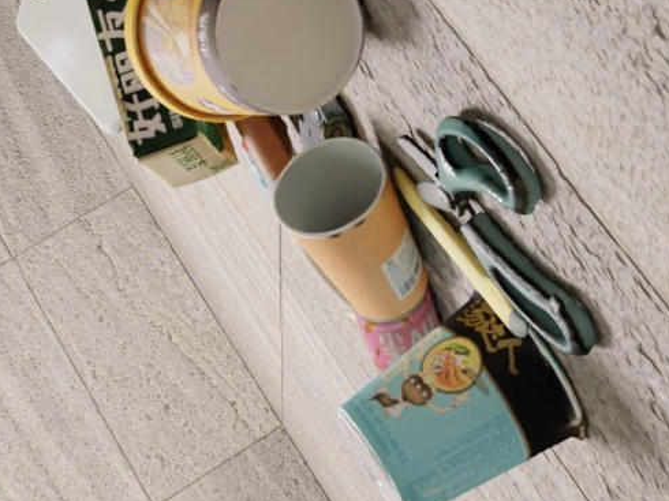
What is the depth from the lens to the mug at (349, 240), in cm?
84.4
